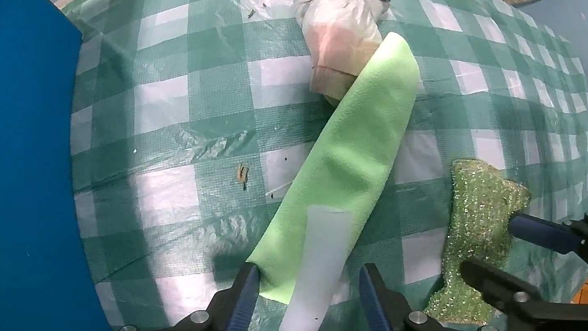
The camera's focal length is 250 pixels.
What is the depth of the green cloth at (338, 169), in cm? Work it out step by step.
Physical size: about 3.8 cm
Edges: (309, 153), (380, 194)
Size in pixels = sqrt((380 - 309)^2 + (194 - 153)^2) = 82 px
Depth = focal length * physical size / size in pixels = 250 * 3.8 / 82 = 11.6 cm
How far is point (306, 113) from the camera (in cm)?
12.5
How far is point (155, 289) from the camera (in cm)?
11.5
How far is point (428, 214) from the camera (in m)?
0.137
